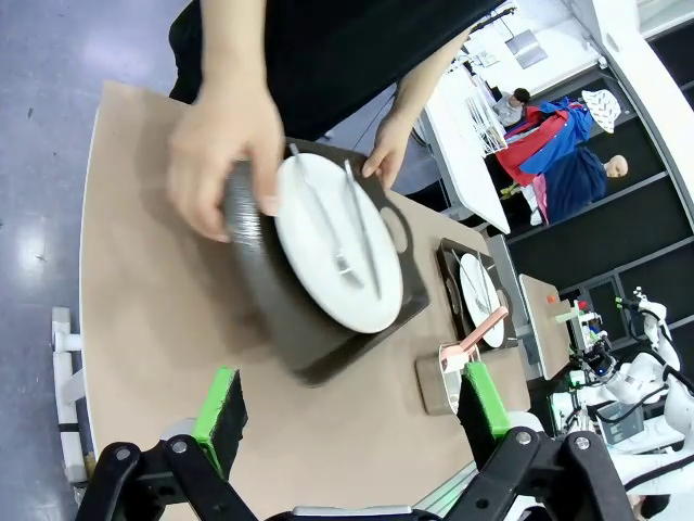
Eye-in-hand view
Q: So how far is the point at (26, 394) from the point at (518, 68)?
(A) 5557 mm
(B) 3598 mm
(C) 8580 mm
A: A
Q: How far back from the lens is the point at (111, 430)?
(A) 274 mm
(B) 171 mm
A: A
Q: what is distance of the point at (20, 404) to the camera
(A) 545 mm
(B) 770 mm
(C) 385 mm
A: B
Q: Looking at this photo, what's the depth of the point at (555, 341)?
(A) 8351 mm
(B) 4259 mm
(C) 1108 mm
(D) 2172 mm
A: D
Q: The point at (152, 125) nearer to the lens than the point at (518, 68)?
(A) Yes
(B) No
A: A
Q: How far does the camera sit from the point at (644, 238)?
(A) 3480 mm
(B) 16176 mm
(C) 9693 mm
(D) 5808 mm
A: A
